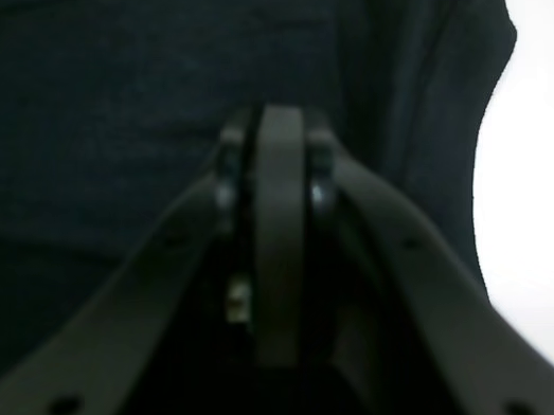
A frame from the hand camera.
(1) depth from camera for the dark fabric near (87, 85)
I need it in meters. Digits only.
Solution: 0.202
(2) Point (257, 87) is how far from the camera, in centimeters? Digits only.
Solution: 19.1
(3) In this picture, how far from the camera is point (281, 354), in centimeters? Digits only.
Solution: 9.8
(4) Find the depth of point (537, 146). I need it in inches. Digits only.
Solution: 7.3
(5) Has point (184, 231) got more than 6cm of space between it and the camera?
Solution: yes
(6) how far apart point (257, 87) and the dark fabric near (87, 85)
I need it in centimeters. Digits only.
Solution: 6.0
